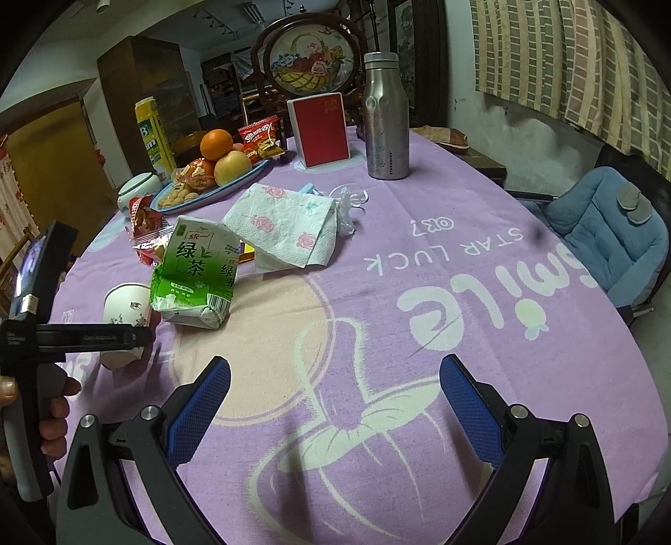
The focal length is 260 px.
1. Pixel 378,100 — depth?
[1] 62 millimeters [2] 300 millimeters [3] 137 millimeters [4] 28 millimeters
[2] 300 millimeters
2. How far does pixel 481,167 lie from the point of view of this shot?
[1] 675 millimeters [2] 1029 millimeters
[2] 1029 millimeters
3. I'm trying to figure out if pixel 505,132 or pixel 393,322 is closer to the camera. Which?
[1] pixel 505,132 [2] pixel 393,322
[2] pixel 393,322
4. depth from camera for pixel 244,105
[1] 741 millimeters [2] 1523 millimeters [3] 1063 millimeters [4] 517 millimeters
[3] 1063 millimeters
